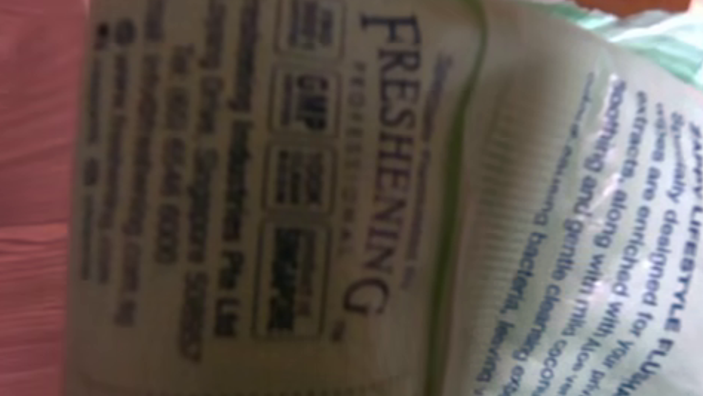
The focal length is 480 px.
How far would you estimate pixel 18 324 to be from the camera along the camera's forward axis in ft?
1.058

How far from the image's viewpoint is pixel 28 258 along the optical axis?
0.318m

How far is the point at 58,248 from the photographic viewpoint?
1.046 ft

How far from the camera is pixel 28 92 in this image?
305 millimetres

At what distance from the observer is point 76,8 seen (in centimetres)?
30.1

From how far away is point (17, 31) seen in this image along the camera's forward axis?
30.0 cm

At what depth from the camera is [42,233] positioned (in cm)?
31.6

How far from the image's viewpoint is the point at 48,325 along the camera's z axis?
32.5 cm
